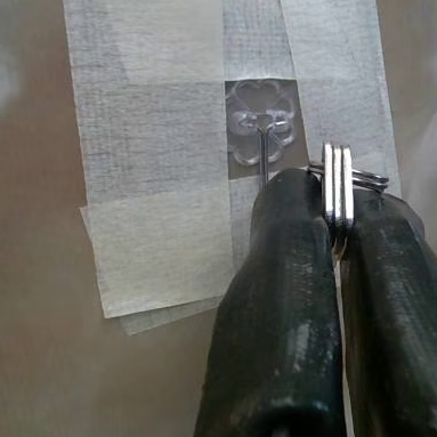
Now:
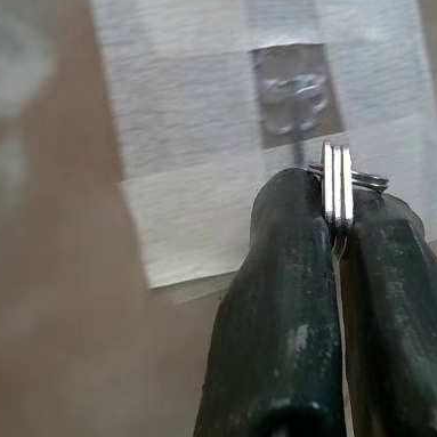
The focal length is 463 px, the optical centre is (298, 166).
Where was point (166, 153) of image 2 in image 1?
[130, 180]
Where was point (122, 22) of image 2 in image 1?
[96, 45]
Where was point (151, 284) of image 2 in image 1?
[106, 314]
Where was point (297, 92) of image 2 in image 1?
[267, 127]
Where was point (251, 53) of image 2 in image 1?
[224, 84]
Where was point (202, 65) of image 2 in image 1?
[174, 93]
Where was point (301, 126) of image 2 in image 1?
[268, 158]
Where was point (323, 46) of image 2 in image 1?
[294, 82]
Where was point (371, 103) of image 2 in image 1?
[335, 139]
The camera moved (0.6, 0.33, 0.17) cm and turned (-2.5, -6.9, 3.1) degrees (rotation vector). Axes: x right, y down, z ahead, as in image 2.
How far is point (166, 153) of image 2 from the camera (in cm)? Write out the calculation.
Match in image 1: (130, 180)
Lens distortion: small
Without the rotation = (130, 180) rotated by (2.5, 6.9, -3.1) degrees = (191, 167)
Disparity in x = 191 − 166 = 25 px
Pixels from centre = 191 − 298 = -107 px
Depth = (focal length × move right − pixels from centre × move ahead) ÷ disparity = (463 × 0.6 − (-107) × 0.17) ÷ 25 = (277.8 − (-18.19)) ÷ 25 = 295.99 ÷ 25 = 11.8 cm
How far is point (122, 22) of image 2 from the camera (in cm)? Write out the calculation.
Match in image 1: (96, 45)
Lens distortion: small
Without the rotation = (96, 45) rotated by (2.5, 6.9, -3.1) degrees = (151, 38)
Disparity in x = 151 − 122 = 29 px
Pixels from centre = 151 − 298 = -147 px
Depth = (focal length × move right − pixels from centre × move ahead) ÷ disparity = (463 × 0.6 − (-147) × 0.17) ÷ 29 = (277.8 − (-24.99)) ÷ 29 = 302.79 ÷ 29 = 10.4 cm
